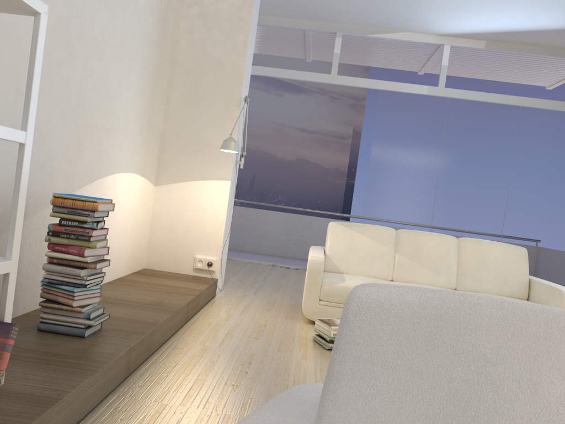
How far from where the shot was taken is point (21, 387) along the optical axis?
1.80 meters

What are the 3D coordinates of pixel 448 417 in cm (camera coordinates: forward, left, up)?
(72, -25, -30)

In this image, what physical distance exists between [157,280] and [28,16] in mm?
2320

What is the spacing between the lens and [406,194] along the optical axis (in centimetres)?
704

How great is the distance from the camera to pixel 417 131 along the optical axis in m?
7.02

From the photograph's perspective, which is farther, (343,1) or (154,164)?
(343,1)

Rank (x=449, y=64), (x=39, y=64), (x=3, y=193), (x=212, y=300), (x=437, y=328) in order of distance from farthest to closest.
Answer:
1. (x=449, y=64)
2. (x=212, y=300)
3. (x=3, y=193)
4. (x=39, y=64)
5. (x=437, y=328)

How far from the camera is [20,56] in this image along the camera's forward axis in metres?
2.38

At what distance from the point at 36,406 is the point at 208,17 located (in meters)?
3.81

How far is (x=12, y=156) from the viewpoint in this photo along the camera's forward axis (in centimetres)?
242

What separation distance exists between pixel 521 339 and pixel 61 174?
9.08ft

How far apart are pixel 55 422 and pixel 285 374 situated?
1.34 meters

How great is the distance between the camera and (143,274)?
4.34 meters

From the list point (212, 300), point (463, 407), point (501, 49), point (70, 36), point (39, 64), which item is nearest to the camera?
point (463, 407)

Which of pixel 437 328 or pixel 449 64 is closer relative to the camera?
pixel 437 328

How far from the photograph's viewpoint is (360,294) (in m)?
0.87

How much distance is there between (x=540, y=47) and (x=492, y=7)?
60.0 inches

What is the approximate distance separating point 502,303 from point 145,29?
149 inches

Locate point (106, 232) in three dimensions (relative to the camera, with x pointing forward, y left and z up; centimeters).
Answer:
(261, 94, -11)

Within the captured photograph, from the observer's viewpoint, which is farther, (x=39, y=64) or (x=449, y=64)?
(x=449, y=64)

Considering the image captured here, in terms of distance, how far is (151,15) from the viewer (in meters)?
3.97

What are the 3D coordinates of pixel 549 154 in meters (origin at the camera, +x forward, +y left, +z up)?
(6.91, -3.77, 0.81)

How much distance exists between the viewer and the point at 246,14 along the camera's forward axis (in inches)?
179
